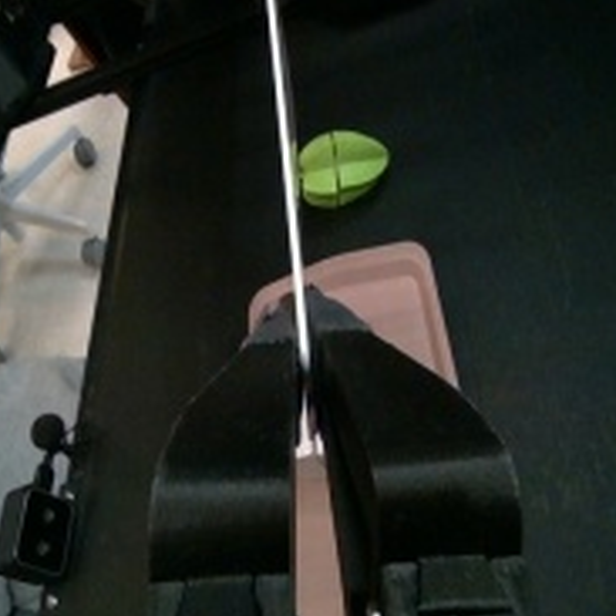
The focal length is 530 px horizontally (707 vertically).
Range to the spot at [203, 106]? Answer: 58.0 centimetres
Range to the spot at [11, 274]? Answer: 161.0 centimetres
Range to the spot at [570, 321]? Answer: 36.3 centimetres
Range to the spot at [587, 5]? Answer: 47.7 centimetres
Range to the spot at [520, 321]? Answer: 37.2 centimetres
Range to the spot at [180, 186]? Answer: 53.4 centimetres
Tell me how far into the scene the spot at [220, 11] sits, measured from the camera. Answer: 64.3 centimetres
